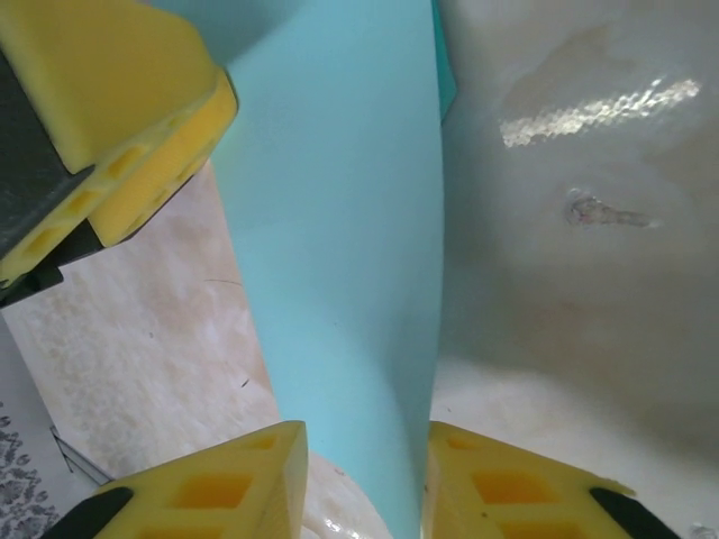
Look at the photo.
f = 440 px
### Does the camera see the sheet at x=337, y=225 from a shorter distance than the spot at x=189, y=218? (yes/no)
Yes.

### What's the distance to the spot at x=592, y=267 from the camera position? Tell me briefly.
85 mm, roughly.

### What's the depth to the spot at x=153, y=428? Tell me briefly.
That's 295 mm.

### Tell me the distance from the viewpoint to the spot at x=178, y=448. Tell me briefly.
The camera is 277 mm from the spot at x=178, y=448.

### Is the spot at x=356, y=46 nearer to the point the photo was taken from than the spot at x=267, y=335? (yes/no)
Yes.

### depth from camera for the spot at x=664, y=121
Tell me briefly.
The spot at x=664, y=121 sits about 71 mm away.

